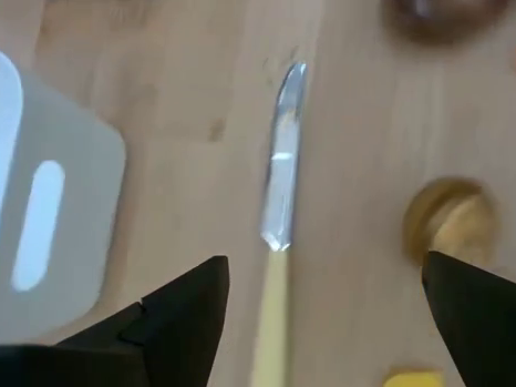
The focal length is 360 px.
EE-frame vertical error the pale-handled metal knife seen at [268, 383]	99 millimeters down
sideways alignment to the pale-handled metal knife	22 millimeters left
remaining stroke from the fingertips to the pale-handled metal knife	48 millimeters
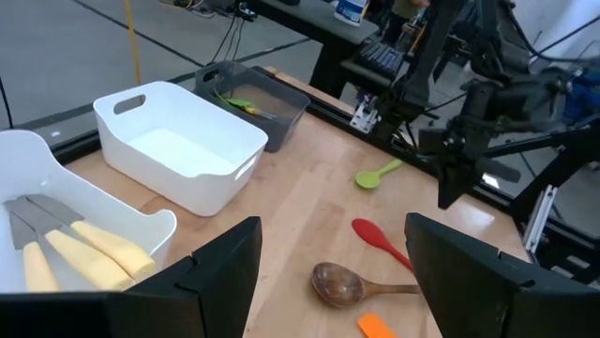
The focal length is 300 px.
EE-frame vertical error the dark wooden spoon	192 millimeters down
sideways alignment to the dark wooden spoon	36 millimeters right
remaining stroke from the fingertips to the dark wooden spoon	189 millimeters
